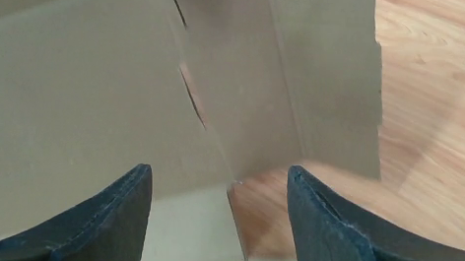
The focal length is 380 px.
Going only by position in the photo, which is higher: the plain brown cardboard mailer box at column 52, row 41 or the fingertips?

The plain brown cardboard mailer box at column 52, row 41 is higher in the photo.

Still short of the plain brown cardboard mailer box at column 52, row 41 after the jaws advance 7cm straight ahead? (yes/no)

yes

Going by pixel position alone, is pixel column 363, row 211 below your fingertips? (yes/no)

Yes.

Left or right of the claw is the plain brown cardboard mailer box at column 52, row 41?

Going by the photo, left.

